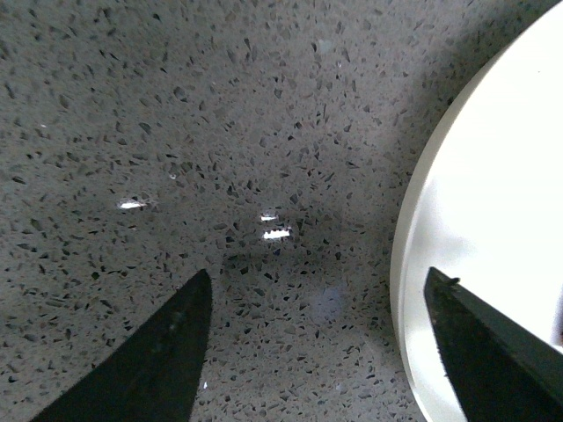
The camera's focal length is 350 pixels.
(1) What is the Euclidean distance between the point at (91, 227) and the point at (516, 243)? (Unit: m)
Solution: 0.137 metres or so.
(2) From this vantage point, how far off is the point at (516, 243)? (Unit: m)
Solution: 0.123 metres from the camera.
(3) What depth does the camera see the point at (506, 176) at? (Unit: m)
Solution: The camera is 0.117 metres from the point at (506, 176).
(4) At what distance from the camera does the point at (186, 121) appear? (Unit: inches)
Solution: Its depth is about 3.7 inches.
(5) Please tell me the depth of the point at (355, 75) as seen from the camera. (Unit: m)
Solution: 0.101 metres from the camera.
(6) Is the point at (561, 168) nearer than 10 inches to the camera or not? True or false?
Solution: True.
